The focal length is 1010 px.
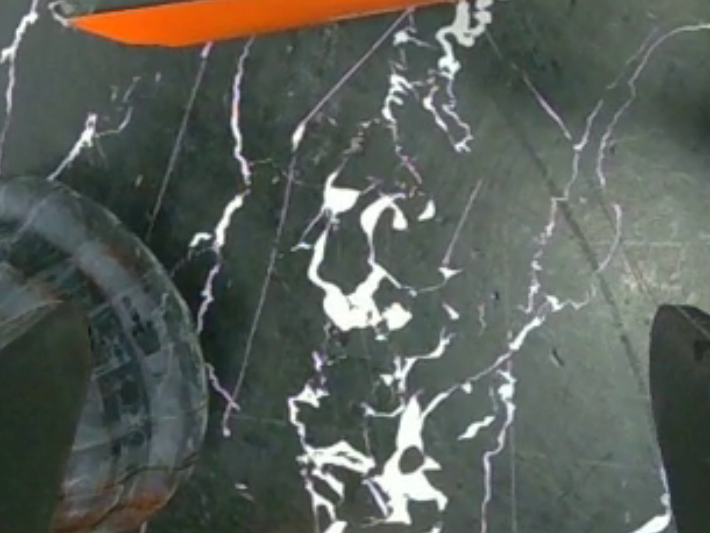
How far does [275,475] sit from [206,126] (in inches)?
4.07

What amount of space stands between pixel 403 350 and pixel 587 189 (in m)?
0.067

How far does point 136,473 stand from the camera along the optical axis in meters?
0.274

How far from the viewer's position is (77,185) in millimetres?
297

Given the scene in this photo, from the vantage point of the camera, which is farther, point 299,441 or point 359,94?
point 299,441

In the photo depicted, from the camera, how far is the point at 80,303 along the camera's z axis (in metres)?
0.258

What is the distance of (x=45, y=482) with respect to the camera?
5.38 inches

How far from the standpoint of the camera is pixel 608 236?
235 millimetres

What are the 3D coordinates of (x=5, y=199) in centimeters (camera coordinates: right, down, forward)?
(-9.3, -1.8, 27.4)

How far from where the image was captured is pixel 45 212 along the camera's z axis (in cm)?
27.1

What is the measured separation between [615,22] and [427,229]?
0.070 m

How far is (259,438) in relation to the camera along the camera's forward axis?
0.298m

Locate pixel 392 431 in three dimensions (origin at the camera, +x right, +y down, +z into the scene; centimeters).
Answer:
(1.1, 4.5, 27.8)

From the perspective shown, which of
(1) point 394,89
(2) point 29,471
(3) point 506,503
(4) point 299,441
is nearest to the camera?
(2) point 29,471

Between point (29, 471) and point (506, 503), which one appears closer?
point (29, 471)

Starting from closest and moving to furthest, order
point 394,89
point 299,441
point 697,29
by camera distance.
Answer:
1. point 697,29
2. point 394,89
3. point 299,441

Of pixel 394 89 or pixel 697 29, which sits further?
pixel 394 89

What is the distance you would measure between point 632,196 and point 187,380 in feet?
0.414

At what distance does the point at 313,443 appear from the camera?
0.290m

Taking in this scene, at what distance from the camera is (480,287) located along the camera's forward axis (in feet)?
0.830

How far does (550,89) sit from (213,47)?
0.297 feet

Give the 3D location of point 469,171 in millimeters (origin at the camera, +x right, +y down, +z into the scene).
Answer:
(28, -23, 245)
